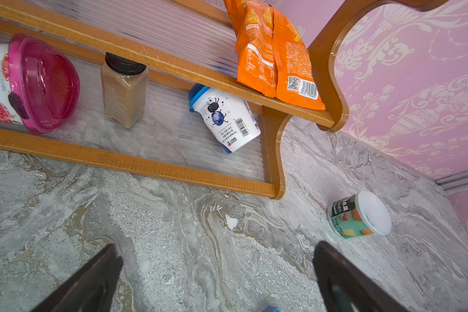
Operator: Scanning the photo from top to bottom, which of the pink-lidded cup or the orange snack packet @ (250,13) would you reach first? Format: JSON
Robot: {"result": "the orange snack packet"}
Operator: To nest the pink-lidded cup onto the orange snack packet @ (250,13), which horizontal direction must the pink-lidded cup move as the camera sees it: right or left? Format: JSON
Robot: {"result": "right"}
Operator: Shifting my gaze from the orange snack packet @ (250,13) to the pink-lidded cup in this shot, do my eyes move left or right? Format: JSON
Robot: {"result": "left"}
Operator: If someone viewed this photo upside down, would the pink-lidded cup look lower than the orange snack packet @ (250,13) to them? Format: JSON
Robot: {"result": "no"}
